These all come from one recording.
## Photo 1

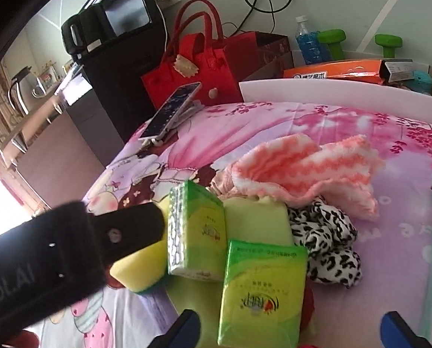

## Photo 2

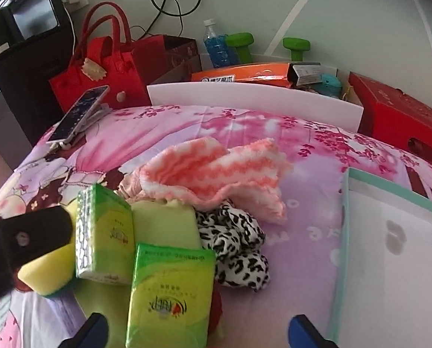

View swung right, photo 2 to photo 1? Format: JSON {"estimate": "no"}
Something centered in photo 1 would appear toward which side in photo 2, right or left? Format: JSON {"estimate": "left"}
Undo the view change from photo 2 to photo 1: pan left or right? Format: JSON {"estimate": "right"}
